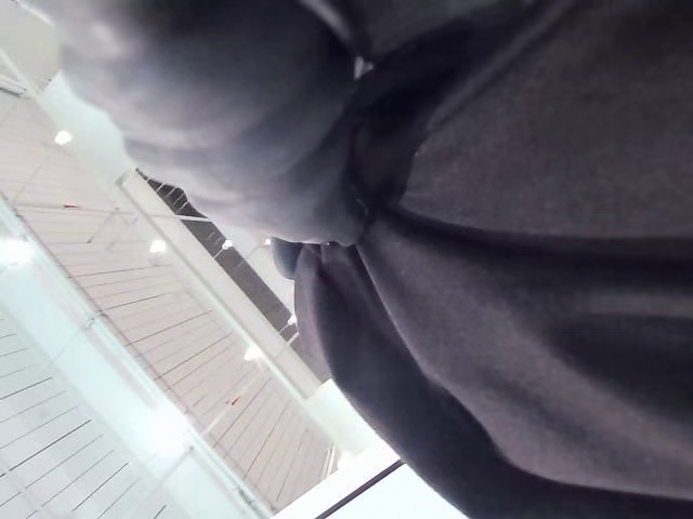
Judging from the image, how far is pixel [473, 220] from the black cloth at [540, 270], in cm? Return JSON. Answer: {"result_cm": 1.5}
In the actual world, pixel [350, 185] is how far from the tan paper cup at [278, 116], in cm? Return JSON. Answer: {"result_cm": null}
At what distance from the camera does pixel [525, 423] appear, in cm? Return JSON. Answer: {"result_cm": 6.9}
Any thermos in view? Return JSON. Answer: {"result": false}
